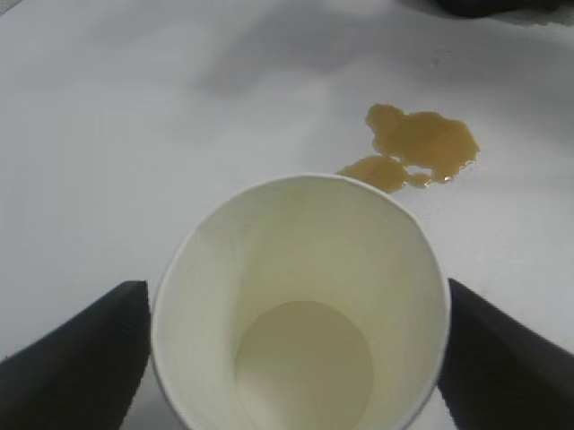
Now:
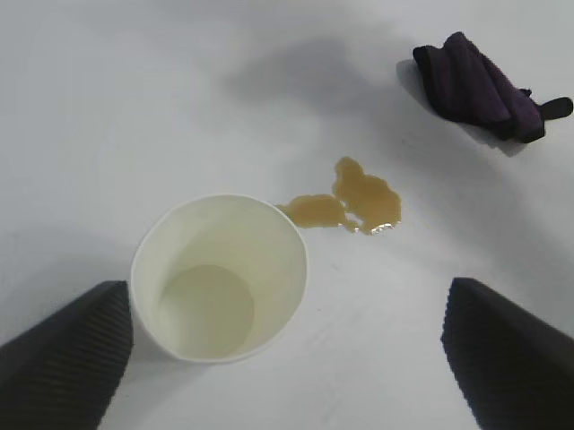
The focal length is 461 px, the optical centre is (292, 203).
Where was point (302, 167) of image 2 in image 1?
[327, 137]
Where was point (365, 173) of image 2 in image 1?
[406, 113]
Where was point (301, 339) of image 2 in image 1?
hidden
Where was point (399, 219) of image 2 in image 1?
[476, 148]
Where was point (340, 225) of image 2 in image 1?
[405, 184]
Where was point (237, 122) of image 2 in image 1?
[229, 121]
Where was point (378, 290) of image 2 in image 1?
[494, 244]
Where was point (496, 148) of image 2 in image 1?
[549, 23]
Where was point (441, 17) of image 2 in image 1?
out of view
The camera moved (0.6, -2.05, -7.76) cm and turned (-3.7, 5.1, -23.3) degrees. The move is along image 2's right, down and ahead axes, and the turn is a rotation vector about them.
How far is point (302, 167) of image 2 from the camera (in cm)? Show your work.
Match in image 1: (327, 137)
Lens distortion: small
With the camera's turn undone = (327, 137) rotated by (3.7, -5.1, 23.3) degrees = (317, 119)
Disparity in y = 119 - 167 = -48 px
Pixels from centre = 119 - 203 = -84 px
Depth = (focal length · move down - pixels from centre · move ahead) / disparity = (461 · (-2.05) - (-84) · (-7.76)) / (-48) = (-945.05 - 651.84) / (-48) = -1596.89 / (-48) = 33.3 cm
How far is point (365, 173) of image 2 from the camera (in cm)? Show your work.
Match in image 1: (406, 113)
Lens distortion: small
With the camera's turn undone = (406, 113) rotated by (3.7, -5.1, 23.3) degrees = (397, 129)
Disparity in y = 129 - 173 = -44 px
Pixels from centre = 129 - 203 = -74 px
Depth = (focal length · move down - pixels from centre · move ahead) / disparity = (461 · (-2.05) - (-74) · (-7.76)) / (-44) = (-945.05 - 574.24) / (-44) = -1519.29 / (-44) = 34.5 cm
